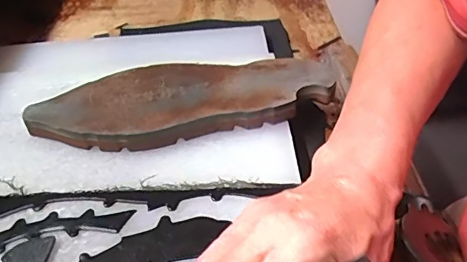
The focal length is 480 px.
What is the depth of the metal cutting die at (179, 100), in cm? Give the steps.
Opposite edges: (27, 129), (332, 68)
Physical size ≈ 30.9 cm
Size in pixels = √((332 - 27)² + (129 - 68)²) = 311 px
Depth = focal length × physical size / size in pixels = 480 × 30.9 / 311 = 47.7 cm
